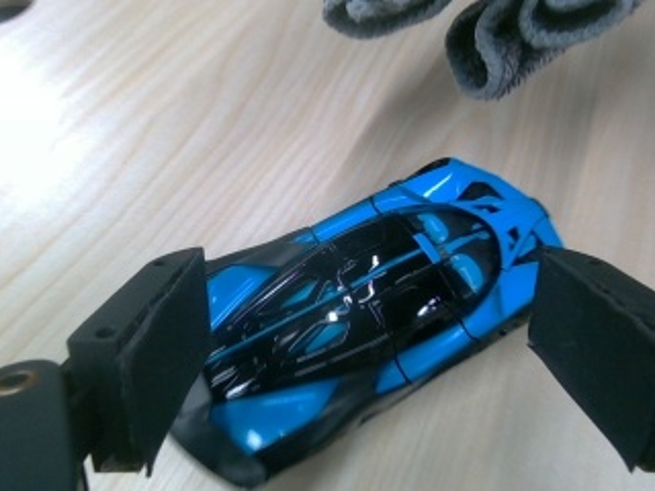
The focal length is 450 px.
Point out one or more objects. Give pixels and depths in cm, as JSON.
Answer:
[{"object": "car", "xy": [373, 297], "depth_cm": 13.7}]

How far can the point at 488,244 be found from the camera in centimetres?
15.0

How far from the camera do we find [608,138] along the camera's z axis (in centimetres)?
21.9

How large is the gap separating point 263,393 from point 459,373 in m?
0.073

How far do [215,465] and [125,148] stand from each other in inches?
5.77

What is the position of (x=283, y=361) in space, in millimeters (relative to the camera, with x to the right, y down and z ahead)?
(-13, 33, 127)

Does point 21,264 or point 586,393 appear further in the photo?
point 21,264

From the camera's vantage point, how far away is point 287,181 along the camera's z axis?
19.6 centimetres

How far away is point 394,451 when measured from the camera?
14.4 centimetres

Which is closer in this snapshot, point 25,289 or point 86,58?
point 25,289

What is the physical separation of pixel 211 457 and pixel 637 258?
18.1 centimetres

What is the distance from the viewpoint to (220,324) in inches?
5.18

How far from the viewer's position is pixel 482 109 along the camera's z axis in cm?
22.5

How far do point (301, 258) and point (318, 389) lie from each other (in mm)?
41

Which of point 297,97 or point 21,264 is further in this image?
point 297,97

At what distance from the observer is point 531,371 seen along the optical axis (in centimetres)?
15.9

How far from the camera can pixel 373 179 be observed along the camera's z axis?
19.9 cm

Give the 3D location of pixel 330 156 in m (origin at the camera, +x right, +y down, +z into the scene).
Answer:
(0.001, -0.041, 0.204)
